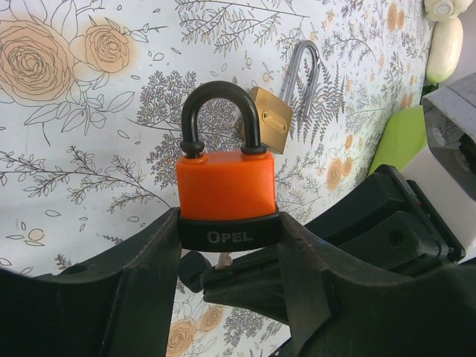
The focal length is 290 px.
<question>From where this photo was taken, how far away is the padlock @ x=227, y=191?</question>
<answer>About 122 mm.</answer>
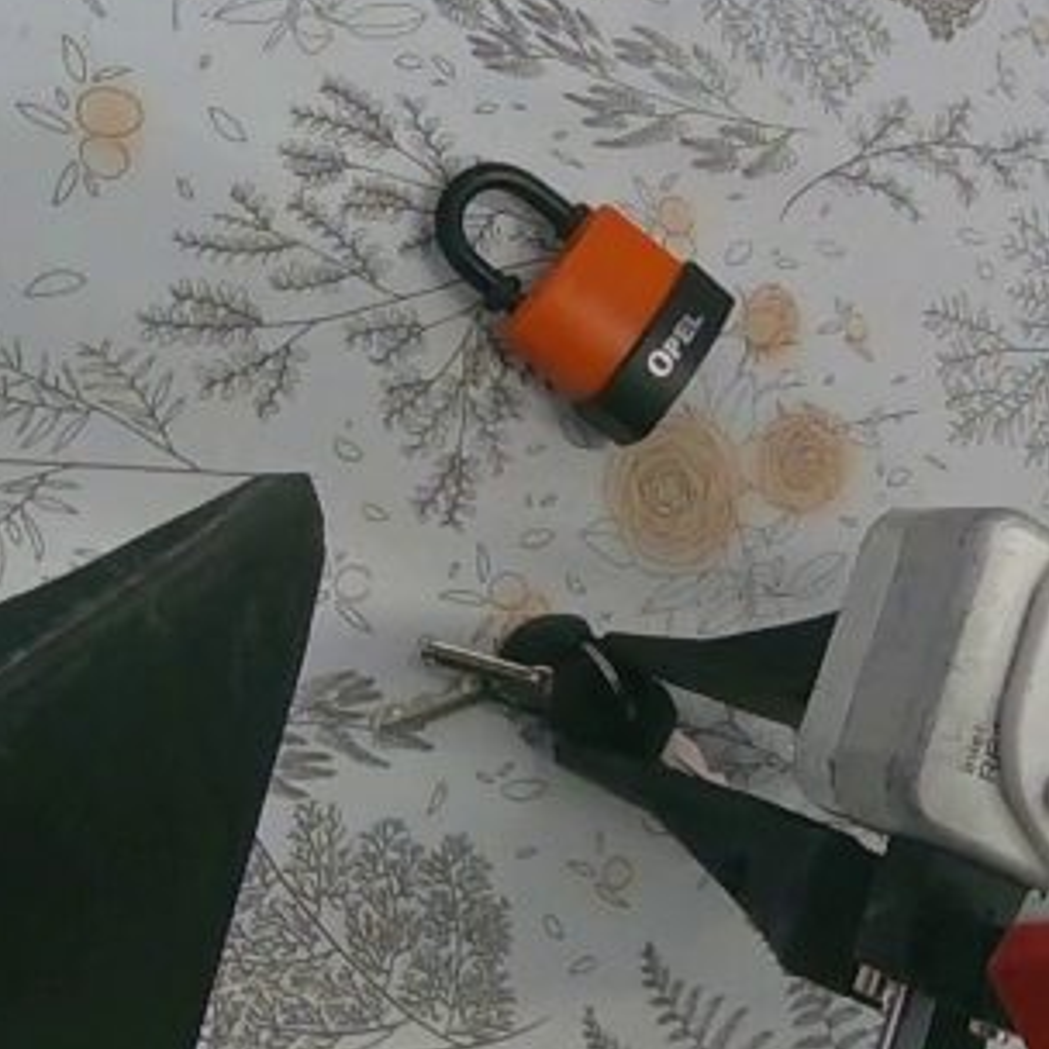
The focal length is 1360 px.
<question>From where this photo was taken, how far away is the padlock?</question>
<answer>About 318 mm.</answer>
